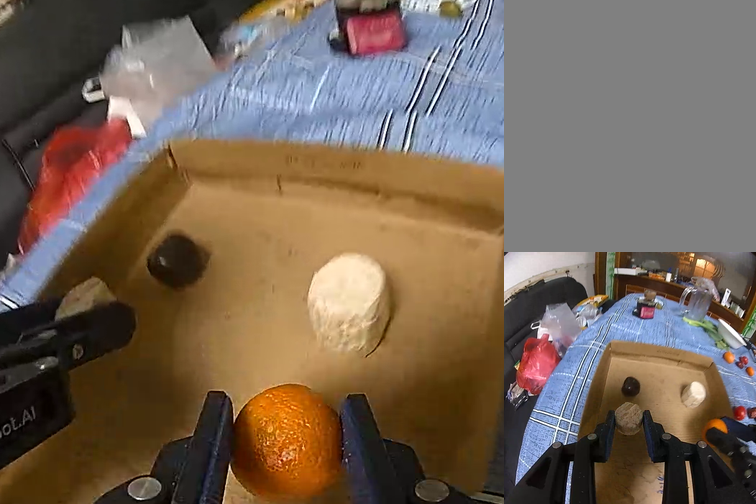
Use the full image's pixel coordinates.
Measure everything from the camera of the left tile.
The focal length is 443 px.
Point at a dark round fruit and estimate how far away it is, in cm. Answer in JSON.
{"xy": [177, 262], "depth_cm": 21.6}
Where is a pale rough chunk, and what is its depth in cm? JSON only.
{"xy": [349, 312], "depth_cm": 16.1}
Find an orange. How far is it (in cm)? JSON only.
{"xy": [286, 443], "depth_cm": 10.6}
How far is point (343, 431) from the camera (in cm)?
11.0
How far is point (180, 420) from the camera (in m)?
0.181
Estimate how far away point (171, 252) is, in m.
0.217
